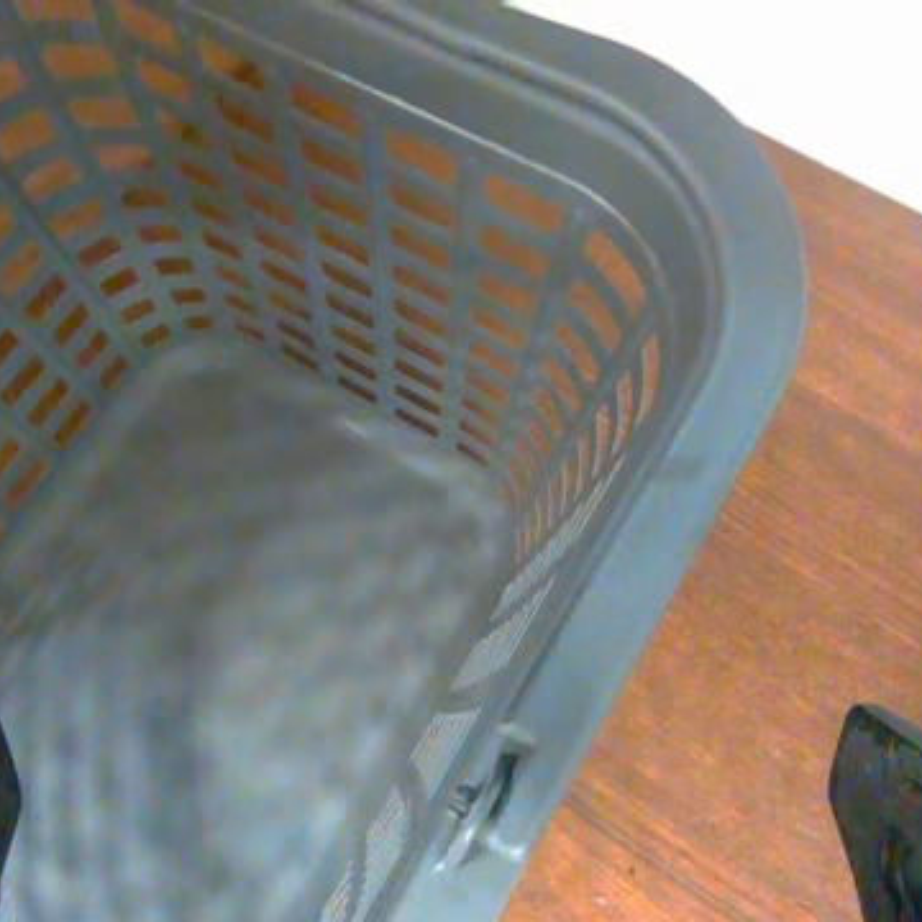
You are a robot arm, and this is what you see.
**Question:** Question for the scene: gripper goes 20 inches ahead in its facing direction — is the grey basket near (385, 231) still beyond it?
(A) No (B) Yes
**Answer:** A

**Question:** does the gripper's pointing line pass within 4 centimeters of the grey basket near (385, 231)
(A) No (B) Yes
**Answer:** B

